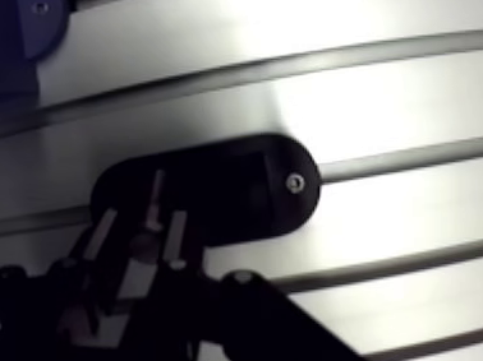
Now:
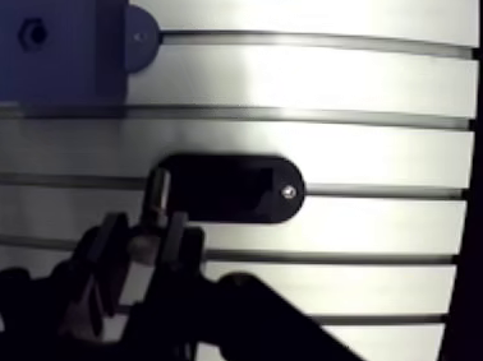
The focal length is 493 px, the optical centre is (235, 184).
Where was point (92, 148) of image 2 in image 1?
[13, 177]
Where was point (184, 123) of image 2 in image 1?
[126, 114]
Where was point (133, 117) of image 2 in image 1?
[57, 122]
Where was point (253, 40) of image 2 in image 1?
out of view
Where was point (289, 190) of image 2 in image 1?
[295, 180]
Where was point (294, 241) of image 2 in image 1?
[321, 254]
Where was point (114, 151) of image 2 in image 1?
[40, 175]
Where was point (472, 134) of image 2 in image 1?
out of view
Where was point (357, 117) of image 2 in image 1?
[370, 56]
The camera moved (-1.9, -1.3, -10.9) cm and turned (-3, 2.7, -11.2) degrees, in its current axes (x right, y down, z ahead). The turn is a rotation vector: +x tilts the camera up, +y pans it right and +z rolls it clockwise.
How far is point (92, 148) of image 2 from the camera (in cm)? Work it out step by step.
Same point in image 1: (13, 177)
Lens distortion: too large to triangulate
Depth by eye: about 33.3 cm
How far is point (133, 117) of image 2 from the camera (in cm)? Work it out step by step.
Same point in image 1: (57, 122)
Lens distortion: too large to triangulate
Depth by eye: about 32.7 cm
